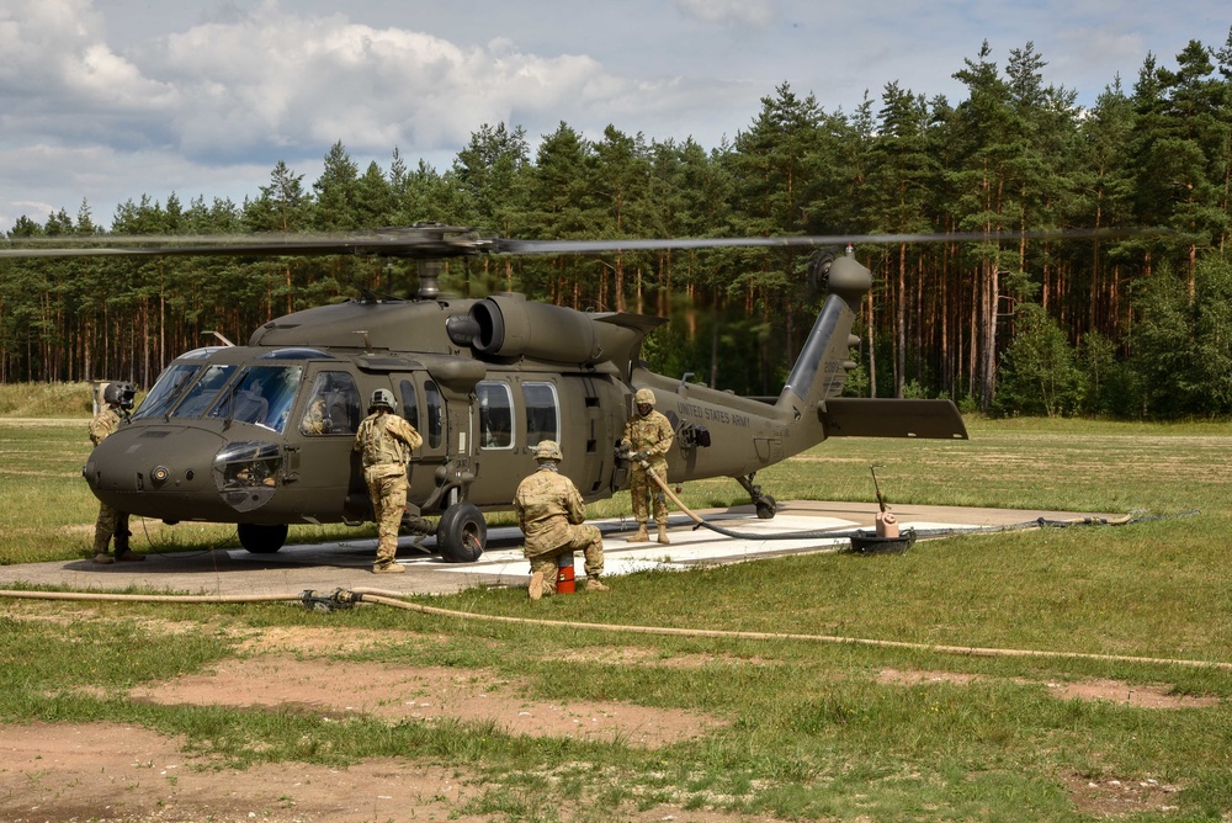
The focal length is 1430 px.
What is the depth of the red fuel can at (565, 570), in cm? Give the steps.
Edges: (564, 553), (566, 594)
Actual span ≈ 37.6 cm
Span in the image = √((566 − 564)² + (594 − 553)²) = 41 px
Distance from the camera = focal length × actual span ÷ span in the image = 1430 × 37.6 ÷ 41 = 1311.4 cm
